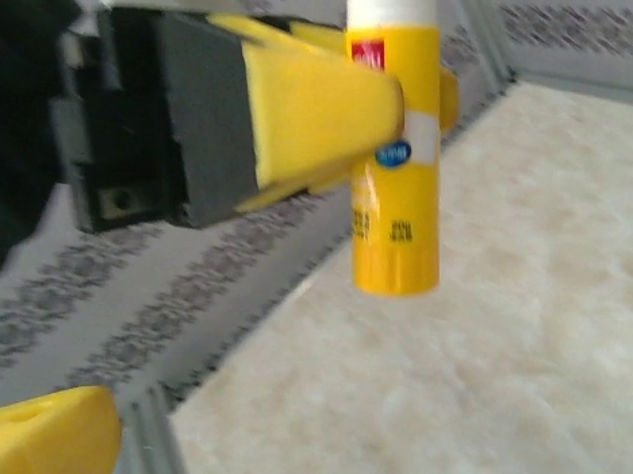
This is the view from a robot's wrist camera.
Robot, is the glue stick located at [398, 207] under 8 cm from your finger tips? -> yep
